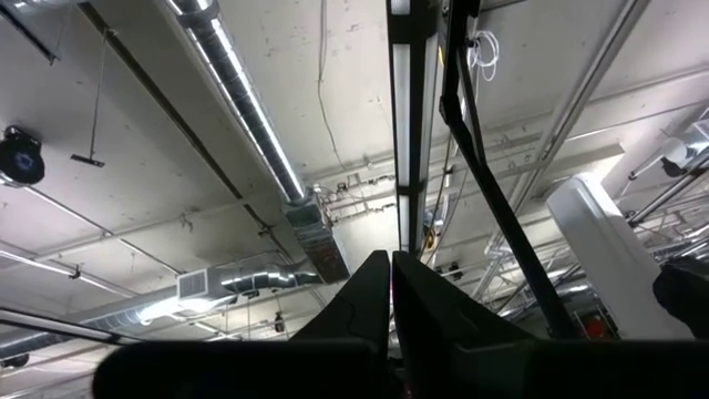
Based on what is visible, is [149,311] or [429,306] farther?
[149,311]

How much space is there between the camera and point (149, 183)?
2065 millimetres

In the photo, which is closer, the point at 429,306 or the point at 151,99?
the point at 429,306

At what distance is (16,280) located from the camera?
2.423m

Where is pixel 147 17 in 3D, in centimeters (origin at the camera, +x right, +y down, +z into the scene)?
(-81.8, -72.4, 138.4)

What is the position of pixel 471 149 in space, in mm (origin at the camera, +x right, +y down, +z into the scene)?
(321, -152, 1015)

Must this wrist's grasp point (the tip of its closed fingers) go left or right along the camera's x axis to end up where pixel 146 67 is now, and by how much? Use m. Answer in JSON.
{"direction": "left", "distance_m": 0.921}

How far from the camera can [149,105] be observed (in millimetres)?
1686

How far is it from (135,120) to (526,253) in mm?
1794

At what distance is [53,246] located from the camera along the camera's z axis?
2258 mm

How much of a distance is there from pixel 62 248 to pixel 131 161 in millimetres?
950

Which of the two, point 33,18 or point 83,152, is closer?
point 33,18

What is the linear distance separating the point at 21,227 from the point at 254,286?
59.70 inches

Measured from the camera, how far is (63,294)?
106.02 inches

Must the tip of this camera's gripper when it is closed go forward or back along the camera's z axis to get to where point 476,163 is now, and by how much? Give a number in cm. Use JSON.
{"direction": "forward", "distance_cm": 88.4}

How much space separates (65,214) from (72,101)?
85.3cm

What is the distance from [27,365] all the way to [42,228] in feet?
7.462

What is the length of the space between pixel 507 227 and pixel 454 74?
47.9 cm

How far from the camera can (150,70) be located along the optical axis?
155.3 centimetres

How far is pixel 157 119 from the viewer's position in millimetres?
1753

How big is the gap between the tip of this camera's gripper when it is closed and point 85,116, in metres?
2.024

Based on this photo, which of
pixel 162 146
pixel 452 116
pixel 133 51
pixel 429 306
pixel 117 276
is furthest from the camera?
pixel 117 276

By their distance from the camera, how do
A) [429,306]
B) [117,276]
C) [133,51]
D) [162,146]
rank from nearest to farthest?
[429,306] < [133,51] < [162,146] < [117,276]

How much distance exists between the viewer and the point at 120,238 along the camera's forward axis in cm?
236.8

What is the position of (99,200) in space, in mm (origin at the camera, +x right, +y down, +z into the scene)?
(-1496, -16, 2056)

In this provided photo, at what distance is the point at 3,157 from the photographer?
1.583 metres

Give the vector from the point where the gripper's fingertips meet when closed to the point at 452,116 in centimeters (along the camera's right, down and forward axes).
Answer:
(27.7, -27.9, 97.6)
